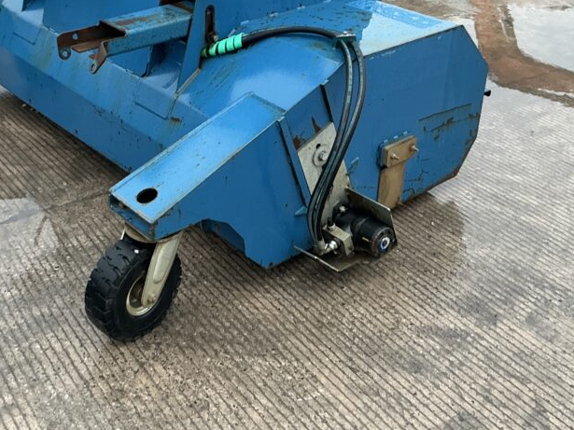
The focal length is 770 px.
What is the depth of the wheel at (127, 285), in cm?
220.0
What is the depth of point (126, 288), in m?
2.151
